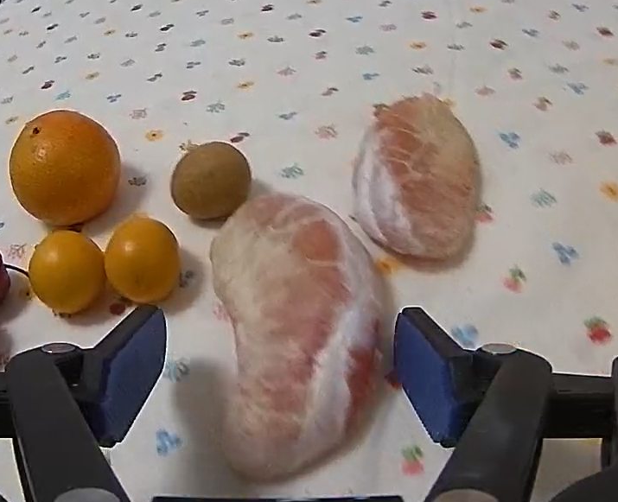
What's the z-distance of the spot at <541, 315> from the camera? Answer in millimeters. Roughly 171 mm.
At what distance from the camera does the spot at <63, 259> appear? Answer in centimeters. Around 18.4 cm.
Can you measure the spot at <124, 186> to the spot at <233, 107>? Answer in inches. About 2.3 in apart.
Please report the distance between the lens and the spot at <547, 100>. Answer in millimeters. Roughly 233 mm from the viewpoint.
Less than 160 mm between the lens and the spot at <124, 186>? no
